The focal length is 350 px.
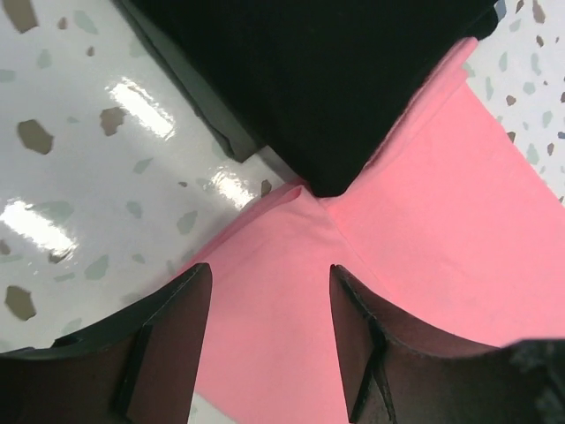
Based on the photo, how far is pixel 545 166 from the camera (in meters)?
0.31

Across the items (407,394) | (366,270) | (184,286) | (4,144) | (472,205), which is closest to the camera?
(407,394)

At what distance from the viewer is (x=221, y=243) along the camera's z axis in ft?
0.69

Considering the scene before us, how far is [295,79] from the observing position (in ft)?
0.61

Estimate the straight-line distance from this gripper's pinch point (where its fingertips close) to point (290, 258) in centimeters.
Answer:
8.9

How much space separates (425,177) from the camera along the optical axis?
0.876ft

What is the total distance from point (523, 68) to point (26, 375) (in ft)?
1.20

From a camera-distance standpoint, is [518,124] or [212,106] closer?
[212,106]

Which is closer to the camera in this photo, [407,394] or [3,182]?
[407,394]

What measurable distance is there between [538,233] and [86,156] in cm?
37.1

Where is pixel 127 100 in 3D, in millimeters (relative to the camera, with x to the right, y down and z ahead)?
(-91, -65, 194)

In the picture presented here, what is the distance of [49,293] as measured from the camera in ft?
0.63

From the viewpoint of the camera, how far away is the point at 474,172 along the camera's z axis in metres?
0.28

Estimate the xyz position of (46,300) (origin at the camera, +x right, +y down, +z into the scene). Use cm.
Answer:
(-13.7, 4.9, 19.3)

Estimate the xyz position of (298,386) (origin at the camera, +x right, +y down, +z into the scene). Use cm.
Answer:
(0.8, 12.7, 25.3)

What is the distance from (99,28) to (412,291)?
27.6 cm

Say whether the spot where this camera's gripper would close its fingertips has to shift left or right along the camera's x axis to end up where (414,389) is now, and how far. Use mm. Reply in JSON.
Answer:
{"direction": "right", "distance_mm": 28}

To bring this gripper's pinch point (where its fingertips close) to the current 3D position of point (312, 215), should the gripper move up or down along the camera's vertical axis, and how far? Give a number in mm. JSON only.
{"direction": "up", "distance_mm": 24}

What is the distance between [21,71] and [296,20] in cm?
14.6

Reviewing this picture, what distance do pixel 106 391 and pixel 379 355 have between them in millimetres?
54

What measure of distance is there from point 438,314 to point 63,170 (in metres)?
0.29

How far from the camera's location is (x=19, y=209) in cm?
18.3

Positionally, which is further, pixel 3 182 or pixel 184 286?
pixel 3 182

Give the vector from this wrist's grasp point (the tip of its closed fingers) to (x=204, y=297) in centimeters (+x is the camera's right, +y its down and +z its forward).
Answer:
(-2.5, 0.8, -1.4)

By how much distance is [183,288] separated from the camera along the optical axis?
110 mm

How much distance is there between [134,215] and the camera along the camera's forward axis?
0.20 meters

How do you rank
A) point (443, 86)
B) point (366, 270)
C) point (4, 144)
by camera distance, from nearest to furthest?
1. point (4, 144)
2. point (443, 86)
3. point (366, 270)
